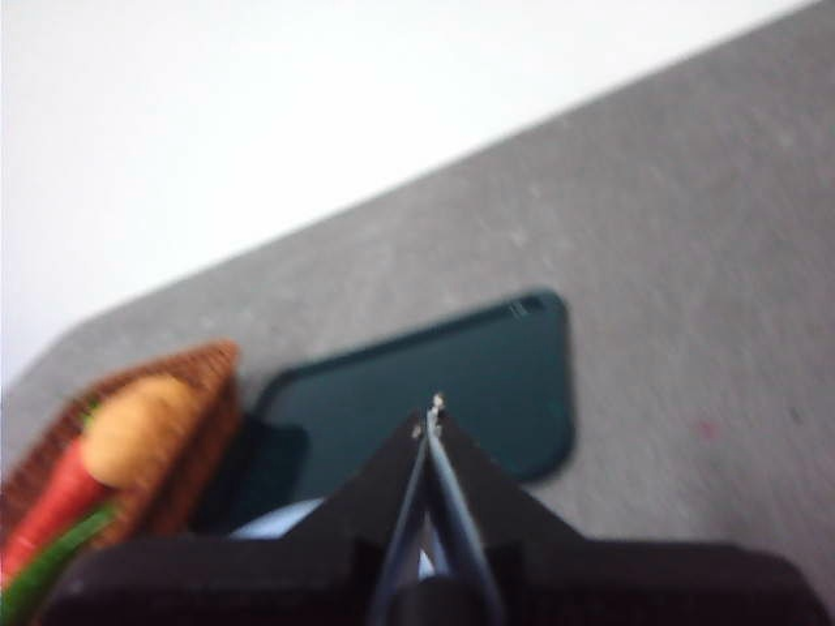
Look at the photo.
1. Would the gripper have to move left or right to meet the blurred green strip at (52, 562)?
Left.
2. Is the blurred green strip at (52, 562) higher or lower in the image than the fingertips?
Lower.
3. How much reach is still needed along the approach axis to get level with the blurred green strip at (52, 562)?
Approximately 7.8 in.
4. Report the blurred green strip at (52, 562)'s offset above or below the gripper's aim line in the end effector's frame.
Down 8.8 in.
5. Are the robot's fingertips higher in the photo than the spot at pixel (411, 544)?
Yes.
